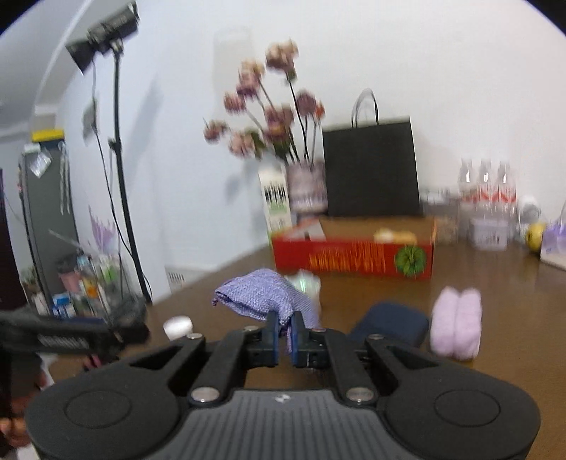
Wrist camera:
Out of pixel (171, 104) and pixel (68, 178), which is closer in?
pixel (171, 104)
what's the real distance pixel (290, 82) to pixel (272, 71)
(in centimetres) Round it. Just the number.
34
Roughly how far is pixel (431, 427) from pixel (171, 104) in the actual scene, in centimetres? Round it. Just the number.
137
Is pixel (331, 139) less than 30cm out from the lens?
no
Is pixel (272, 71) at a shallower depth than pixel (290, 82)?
no
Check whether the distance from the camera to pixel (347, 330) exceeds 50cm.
no
